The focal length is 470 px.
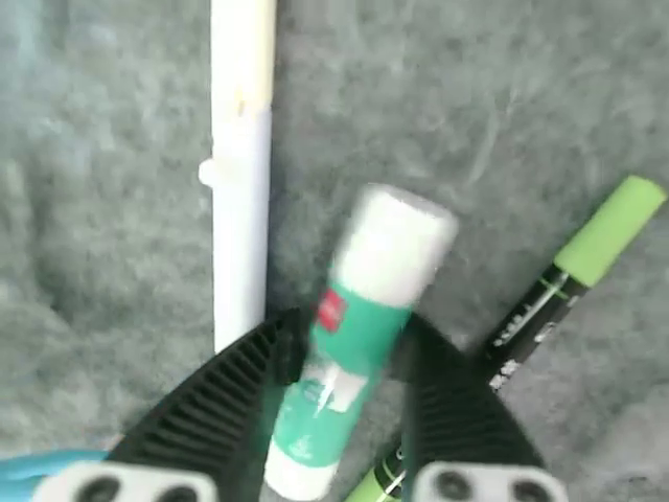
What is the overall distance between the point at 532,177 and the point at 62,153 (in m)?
0.112

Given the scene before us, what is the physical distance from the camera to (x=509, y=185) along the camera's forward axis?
0.363ft

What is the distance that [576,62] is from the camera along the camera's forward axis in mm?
102

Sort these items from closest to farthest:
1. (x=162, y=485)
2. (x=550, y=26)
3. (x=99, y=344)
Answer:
1. (x=162, y=485)
2. (x=550, y=26)
3. (x=99, y=344)

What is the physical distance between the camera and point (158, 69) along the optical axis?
10.6 centimetres

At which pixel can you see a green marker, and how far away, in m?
(585, 263), 0.110 m

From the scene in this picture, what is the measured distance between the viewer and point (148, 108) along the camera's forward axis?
0.109 metres

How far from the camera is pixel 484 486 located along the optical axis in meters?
0.074

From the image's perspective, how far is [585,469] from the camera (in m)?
0.136

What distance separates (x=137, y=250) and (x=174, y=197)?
0.059 feet

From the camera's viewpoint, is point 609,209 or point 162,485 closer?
point 162,485

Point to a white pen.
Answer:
(241, 167)

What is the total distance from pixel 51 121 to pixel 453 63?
0.093 metres

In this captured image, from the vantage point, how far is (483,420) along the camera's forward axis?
9.0 centimetres

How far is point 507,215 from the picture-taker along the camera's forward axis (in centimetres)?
11.3

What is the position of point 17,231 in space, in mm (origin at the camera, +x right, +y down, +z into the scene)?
(-83, -5, 121)

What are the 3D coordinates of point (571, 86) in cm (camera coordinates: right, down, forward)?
(5.0, -3.6, 10.3)

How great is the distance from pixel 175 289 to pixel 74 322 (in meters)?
0.031

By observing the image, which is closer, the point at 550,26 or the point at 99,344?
the point at 550,26
